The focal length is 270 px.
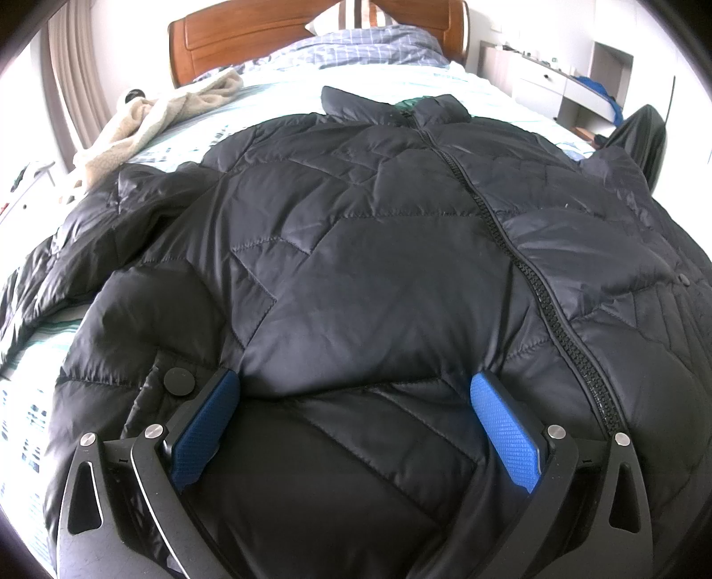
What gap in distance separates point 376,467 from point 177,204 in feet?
0.684

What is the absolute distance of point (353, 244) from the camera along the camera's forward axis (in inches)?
5.44

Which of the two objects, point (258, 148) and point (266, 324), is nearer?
point (266, 324)

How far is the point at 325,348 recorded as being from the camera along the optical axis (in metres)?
0.106

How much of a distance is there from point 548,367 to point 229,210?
0.678 feet

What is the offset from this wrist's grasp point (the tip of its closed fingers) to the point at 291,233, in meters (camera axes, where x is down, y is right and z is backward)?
(-0.070, -0.035, -0.019)

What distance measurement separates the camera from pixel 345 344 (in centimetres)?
10.6

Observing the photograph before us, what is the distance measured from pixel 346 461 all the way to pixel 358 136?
26.4 cm

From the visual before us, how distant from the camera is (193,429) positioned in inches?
2.59

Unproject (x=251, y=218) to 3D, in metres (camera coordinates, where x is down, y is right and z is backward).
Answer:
(-0.049, -0.065, -0.161)

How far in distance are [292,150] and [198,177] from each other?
87 millimetres

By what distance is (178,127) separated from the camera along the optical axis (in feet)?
1.390

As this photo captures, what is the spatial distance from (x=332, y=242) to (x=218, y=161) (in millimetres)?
186

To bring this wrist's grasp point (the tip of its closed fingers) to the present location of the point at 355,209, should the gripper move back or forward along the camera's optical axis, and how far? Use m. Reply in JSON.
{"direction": "forward", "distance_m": 0.027}

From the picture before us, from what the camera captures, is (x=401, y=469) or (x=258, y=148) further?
(x=258, y=148)

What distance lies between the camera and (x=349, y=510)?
2.67 inches

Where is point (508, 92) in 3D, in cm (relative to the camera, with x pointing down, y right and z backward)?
(-122.6, 93.0, -111.7)

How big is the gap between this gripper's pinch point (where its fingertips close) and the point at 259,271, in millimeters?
69

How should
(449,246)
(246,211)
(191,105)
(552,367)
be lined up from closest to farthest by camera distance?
(552,367) → (449,246) → (246,211) → (191,105)

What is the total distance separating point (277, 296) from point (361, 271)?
4.1 cm

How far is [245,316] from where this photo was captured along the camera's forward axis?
121 mm

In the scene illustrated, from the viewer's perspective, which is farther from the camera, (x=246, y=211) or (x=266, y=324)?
(x=246, y=211)

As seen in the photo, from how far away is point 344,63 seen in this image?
906 mm

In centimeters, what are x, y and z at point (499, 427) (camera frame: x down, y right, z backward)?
(4.5, 4.9, -7.6)

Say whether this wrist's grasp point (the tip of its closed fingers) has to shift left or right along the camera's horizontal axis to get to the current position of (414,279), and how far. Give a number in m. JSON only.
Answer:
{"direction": "right", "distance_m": 0.027}

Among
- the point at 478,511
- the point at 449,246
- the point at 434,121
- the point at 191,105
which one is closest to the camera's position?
the point at 478,511

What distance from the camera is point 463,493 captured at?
7.4 centimetres
